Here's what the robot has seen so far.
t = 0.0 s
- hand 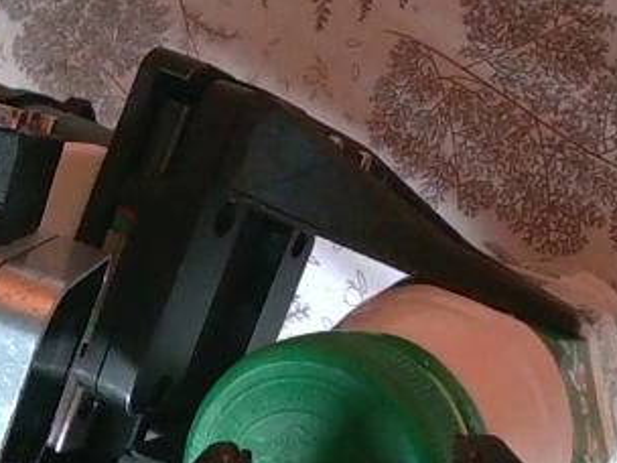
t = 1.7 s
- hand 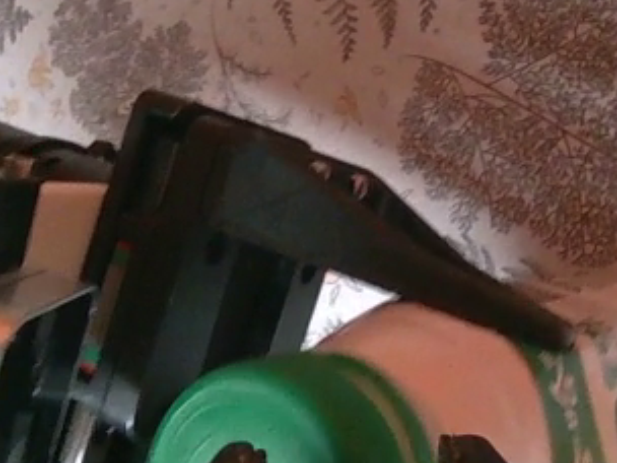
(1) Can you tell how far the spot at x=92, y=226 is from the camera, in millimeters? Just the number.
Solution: 175
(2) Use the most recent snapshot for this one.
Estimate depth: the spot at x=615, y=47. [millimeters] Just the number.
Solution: 278
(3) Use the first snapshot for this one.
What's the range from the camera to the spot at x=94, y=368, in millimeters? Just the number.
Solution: 164
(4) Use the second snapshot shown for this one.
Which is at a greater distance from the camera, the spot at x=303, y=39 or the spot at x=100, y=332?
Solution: spot at x=303, y=39
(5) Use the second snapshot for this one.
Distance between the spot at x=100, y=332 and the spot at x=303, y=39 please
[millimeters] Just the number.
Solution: 210
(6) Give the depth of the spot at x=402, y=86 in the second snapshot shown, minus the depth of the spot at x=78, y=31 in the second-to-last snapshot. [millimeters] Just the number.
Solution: -65
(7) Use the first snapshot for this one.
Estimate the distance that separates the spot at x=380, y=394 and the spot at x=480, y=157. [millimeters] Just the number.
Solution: 213
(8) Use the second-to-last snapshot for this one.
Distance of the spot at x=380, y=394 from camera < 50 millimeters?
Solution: no
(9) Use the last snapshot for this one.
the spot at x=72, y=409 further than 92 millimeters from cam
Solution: yes
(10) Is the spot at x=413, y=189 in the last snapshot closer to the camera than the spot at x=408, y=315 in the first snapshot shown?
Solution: no
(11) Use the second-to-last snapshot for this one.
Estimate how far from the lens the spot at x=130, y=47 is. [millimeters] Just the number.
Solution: 375
